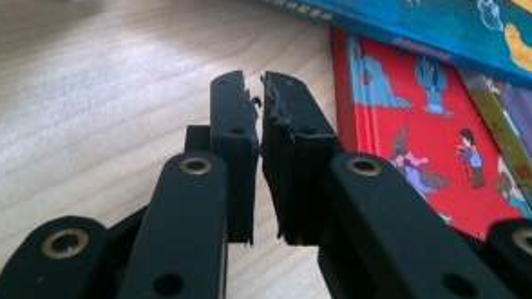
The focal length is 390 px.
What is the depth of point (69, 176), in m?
0.118
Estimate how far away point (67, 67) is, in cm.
12.7
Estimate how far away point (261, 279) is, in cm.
13.0
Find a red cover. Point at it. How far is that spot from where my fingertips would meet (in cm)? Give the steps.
Where the fingertips would meet: at (250, 106), depth ≈ 11.2 cm
Red cover: at (408, 116), depth ≈ 16.1 cm
Ahead = object depth − fingertip depth = 16.1 − 11.2 = 4.9 cm
Right of the fingertips ≈ 6.9 cm
Down from the fingertips ≈ 0.5 cm
Distance = √(ahead² + right² + down²) = √(4.9² + 6.9² + 0.5²) = 8.5 cm
